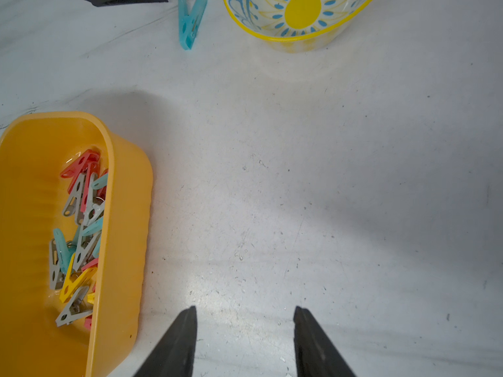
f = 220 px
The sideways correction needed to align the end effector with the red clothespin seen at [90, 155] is 18.9 centimetres to the left.
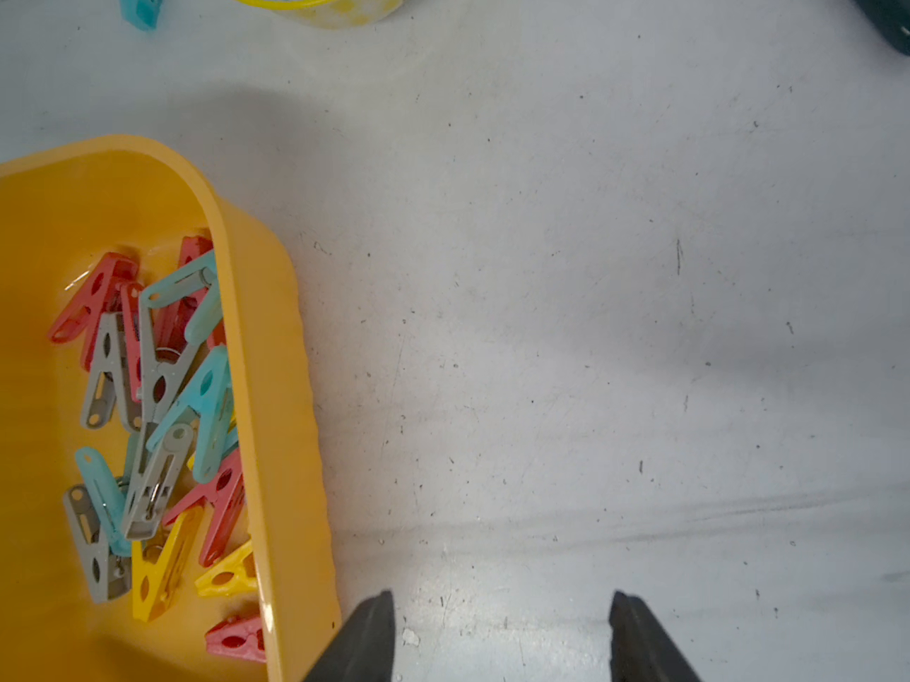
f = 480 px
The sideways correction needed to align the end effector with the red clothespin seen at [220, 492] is 13.4 centimetres to the left.
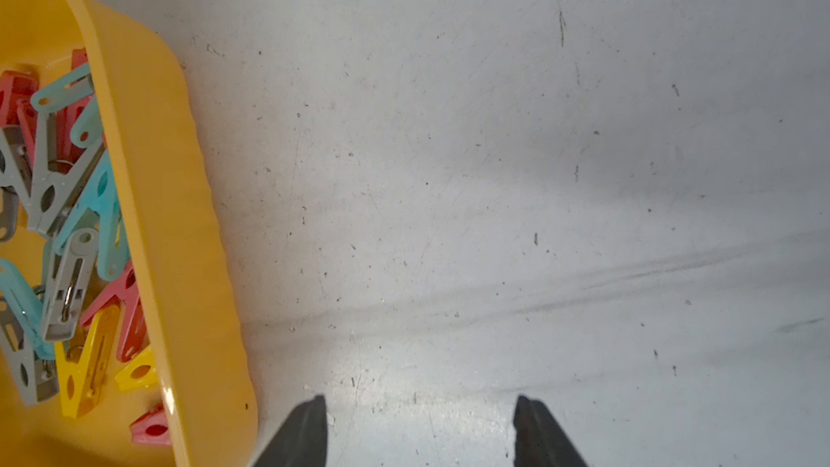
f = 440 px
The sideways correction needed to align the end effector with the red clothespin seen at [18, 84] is 21.2 centimetres to the left.
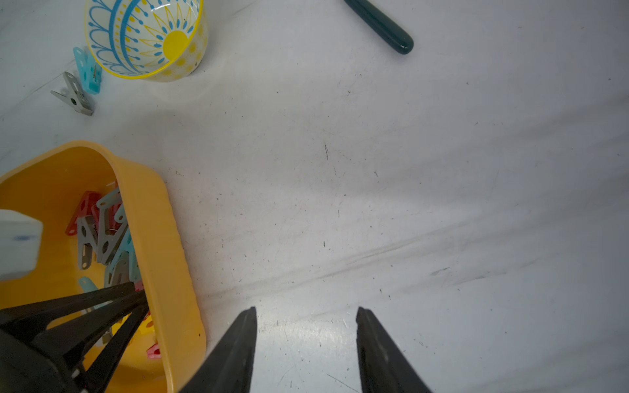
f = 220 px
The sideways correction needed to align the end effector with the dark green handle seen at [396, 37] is 8.0 centimetres to the right.
